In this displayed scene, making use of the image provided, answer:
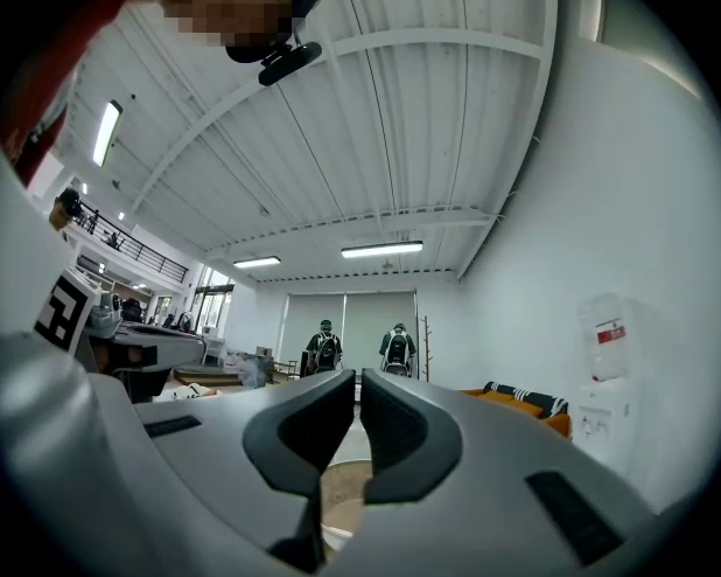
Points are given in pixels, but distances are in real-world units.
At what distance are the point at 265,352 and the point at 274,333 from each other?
0.55 m

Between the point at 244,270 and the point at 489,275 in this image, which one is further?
the point at 244,270

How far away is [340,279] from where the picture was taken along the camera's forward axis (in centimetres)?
440.9

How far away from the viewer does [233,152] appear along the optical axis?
1376 millimetres

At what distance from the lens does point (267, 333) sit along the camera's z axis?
14.558ft

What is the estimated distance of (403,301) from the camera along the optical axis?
398.5 cm

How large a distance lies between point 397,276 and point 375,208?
7.174 feet

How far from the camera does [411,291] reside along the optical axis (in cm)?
397.3

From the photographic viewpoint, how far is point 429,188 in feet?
5.97

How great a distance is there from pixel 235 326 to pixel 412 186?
591.7 centimetres

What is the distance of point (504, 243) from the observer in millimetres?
1846

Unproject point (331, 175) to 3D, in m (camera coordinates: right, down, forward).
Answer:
(-0.321, -1.262, 1.760)

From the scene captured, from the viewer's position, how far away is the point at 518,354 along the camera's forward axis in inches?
61.63

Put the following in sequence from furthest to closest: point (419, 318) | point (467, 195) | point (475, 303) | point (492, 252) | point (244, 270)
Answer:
1. point (244, 270)
2. point (419, 318)
3. point (475, 303)
4. point (492, 252)
5. point (467, 195)

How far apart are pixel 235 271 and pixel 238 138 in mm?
3689

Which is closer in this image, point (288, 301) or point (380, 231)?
point (380, 231)

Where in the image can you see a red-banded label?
(609,333)

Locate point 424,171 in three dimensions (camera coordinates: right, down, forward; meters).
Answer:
(0.681, -1.251, 1.612)
